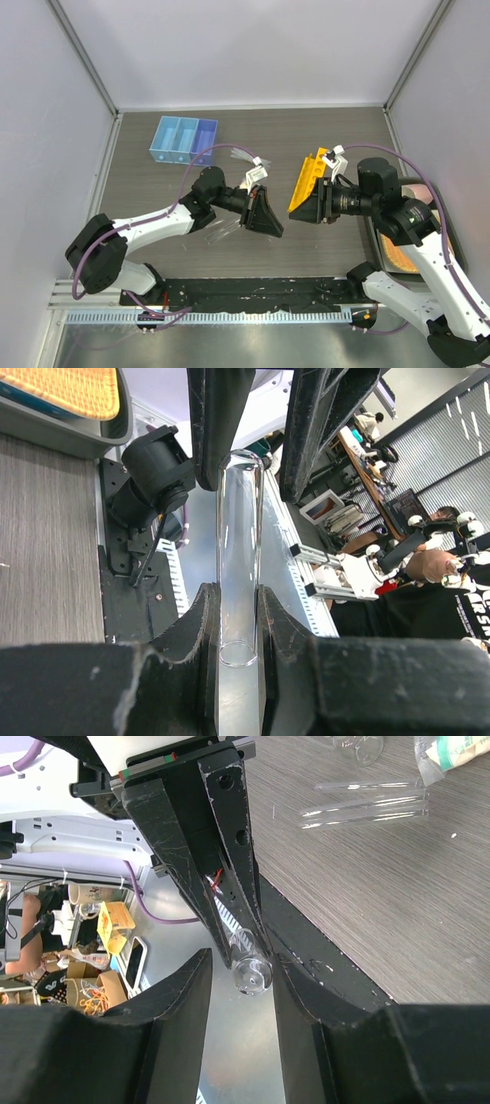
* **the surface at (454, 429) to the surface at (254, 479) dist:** 440.7 cm.
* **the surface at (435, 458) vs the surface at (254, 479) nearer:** The surface at (254, 479).
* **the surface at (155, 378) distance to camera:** 59.0 cm.
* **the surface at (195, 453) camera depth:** 11.5 cm.
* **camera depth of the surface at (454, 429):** 351.0 cm.
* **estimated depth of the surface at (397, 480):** 388.0 cm.
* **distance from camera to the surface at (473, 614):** 89.6 cm.
